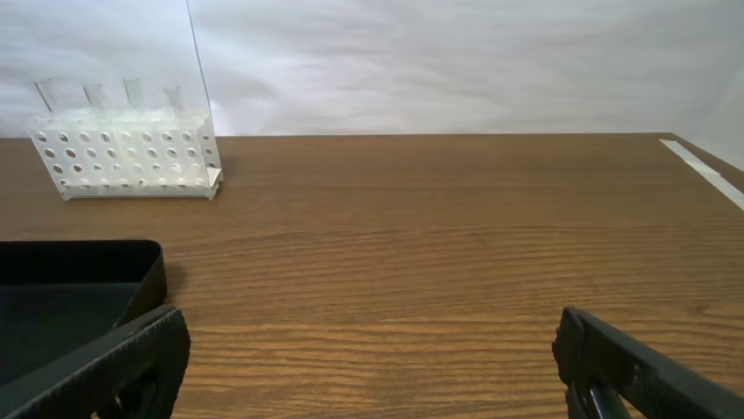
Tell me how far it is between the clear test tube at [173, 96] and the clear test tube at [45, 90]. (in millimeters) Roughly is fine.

Roughly 184 millimeters.

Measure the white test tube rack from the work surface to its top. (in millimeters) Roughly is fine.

I'd say 92 millimeters.

